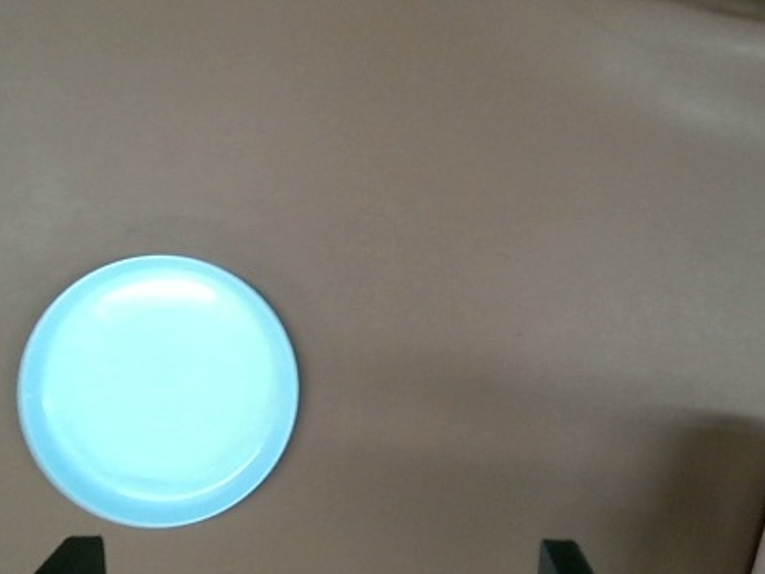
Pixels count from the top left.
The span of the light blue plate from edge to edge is 7.4 inches.
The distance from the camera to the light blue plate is 20.1 inches.
